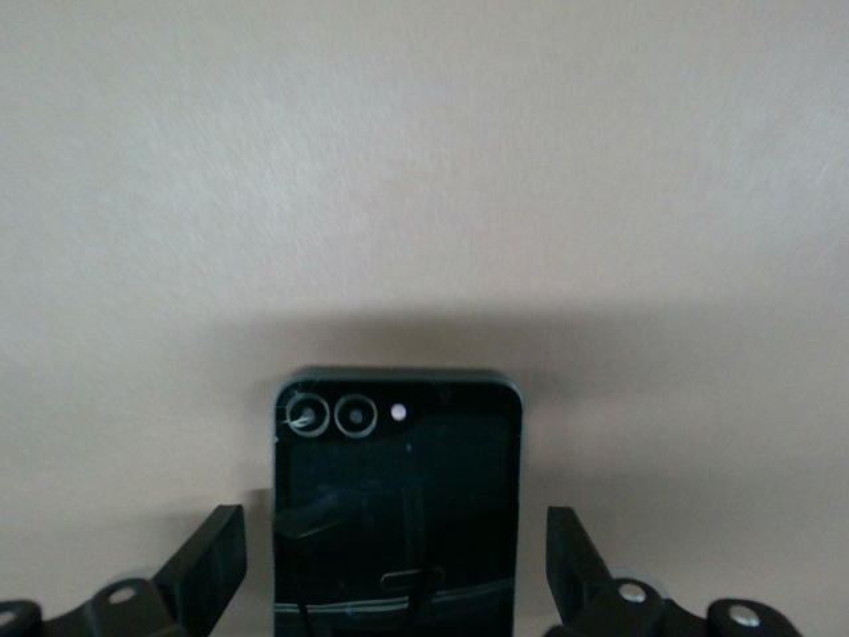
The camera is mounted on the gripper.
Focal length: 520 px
Q1. Distance of the small squarish black phone at (394, 519) from the gripper fingertips?
A1. 2.2 centimetres

